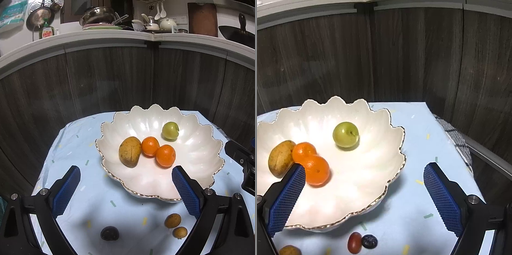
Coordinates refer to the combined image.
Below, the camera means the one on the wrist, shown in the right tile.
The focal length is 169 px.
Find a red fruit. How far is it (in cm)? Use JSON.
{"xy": [355, 242], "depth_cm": 16.3}
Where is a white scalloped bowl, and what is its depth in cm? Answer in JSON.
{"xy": [378, 164], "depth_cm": 26.7}
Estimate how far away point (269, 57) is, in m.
0.447
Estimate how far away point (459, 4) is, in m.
0.262
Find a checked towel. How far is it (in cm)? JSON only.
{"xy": [457, 143], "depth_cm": 30.7}
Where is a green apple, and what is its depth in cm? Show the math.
Position in the image: (346, 134)
Edge pixels: (332, 136), (359, 136)
Span in pixels = 359 - 332 = 27 px
Actual span ≈ 4.8 cm
Depth = focal length × actual span / span in pixels = 169 × 4.8 / 27 = 30.0 cm
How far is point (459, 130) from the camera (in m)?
0.399
